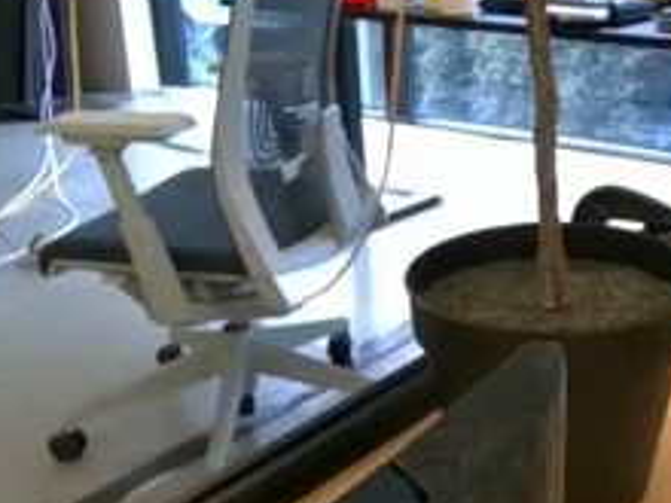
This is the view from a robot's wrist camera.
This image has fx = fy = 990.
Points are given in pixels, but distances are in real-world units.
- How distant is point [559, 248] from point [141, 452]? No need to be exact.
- Around 1.8 m.
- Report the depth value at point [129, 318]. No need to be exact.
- 2.7 m, roughly.
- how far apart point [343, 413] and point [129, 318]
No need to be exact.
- That's roughly 2.3 m.
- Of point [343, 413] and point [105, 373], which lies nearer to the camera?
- Point [343, 413], it seems.
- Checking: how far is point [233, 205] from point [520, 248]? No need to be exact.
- Best guess: 1.3 m.
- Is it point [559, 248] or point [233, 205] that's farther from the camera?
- Point [233, 205] sits farther back.
